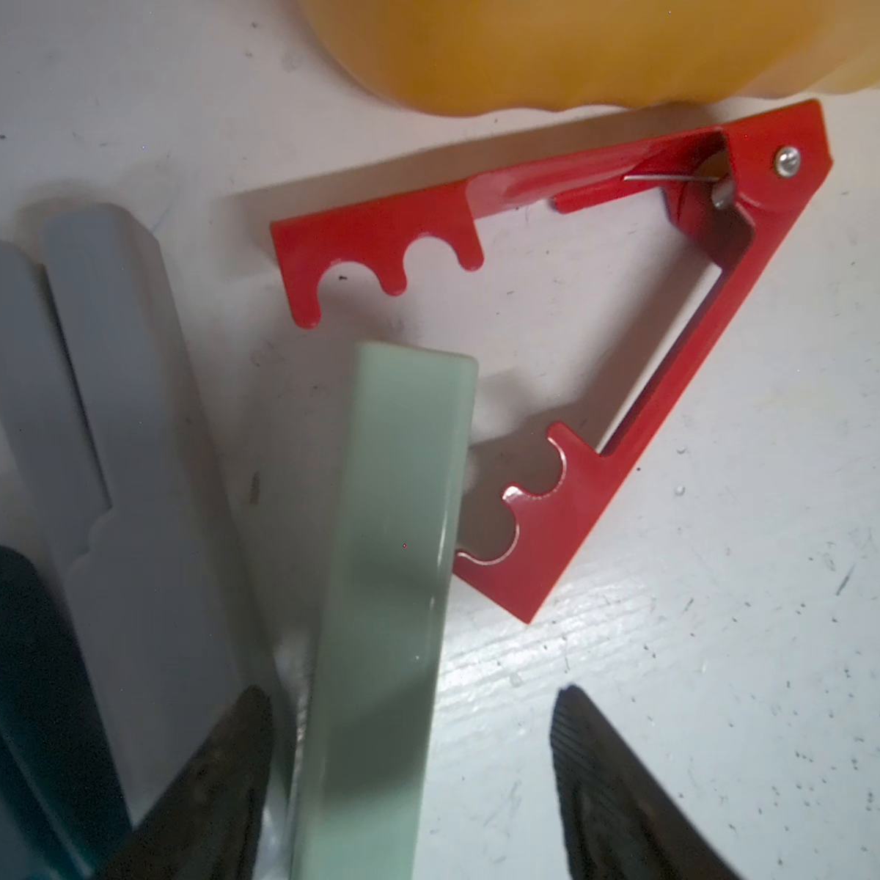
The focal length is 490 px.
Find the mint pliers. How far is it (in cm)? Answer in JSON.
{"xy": [395, 534], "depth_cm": 10.3}
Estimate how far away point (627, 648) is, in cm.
14.9
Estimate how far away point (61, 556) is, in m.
0.104
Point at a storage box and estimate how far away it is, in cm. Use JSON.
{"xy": [548, 53], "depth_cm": 9.7}
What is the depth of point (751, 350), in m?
0.153
